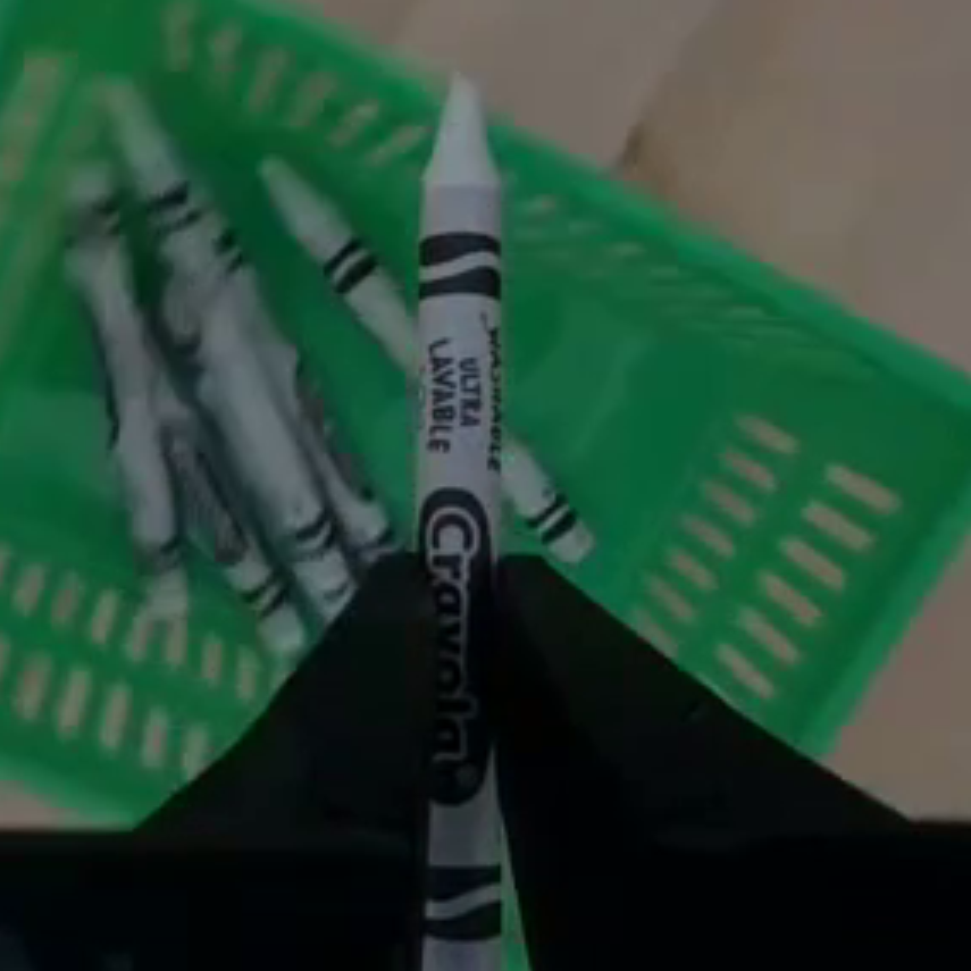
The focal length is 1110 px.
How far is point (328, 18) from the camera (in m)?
0.188
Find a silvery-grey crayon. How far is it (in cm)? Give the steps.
Pixel: (97, 270)
Edge pixels: (75, 172), (180, 616)
Size in the image = √((180 - 75)² + (616 - 172)²) = 456 px
Actual size ≈ 8.0 cm
Depth = focal length × actual size / size in the image = 1110 × 8.0 / 456 = 19.5 cm
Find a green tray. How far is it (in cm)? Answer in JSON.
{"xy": [771, 448], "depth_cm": 19.2}
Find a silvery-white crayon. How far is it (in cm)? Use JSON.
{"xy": [356, 274], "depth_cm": 19.3}
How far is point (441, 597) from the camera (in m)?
0.097
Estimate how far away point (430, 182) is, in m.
0.109
